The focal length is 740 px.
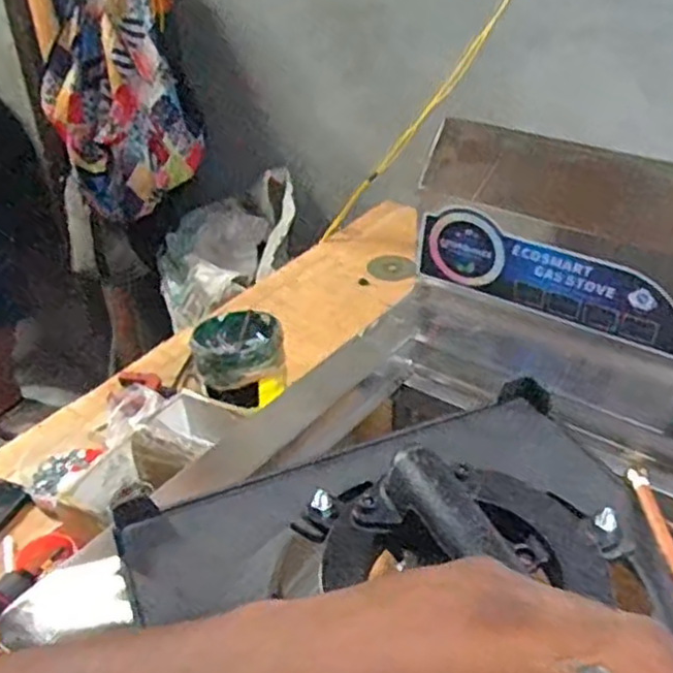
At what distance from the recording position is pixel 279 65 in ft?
4.997

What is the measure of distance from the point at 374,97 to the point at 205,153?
363mm

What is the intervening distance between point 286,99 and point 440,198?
3.366 ft

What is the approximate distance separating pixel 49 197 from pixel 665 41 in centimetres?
160.4

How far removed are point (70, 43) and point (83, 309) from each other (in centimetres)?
105.2

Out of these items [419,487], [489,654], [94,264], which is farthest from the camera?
[94,264]

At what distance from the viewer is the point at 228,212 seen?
167.6 cm

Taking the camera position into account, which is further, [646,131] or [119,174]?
[119,174]

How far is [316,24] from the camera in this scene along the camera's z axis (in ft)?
4.787

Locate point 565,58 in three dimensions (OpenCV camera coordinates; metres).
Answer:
(0.358, -0.435, 1.169)

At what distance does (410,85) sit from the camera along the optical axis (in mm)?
1490

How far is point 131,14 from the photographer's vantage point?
4.740ft

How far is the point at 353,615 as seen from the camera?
24.4 cm

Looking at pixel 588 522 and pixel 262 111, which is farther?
pixel 262 111

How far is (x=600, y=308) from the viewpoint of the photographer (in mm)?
582

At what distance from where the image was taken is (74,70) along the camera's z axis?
1427 mm

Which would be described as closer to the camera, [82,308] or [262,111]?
[262,111]

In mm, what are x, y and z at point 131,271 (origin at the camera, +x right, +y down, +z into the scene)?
(-470, -147, 1694)

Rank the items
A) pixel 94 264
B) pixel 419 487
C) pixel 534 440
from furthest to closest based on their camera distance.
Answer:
pixel 94 264
pixel 534 440
pixel 419 487

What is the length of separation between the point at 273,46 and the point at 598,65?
25.67 inches

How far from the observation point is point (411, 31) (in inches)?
56.48

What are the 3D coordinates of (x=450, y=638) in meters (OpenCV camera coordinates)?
(0.034, 0.091, 0.220)

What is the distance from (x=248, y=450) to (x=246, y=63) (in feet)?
3.950
